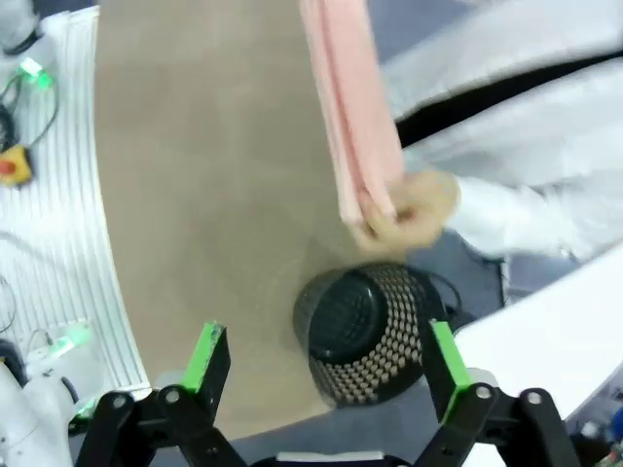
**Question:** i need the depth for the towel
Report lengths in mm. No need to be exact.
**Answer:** 324 mm

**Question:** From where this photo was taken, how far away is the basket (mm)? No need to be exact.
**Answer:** 724 mm

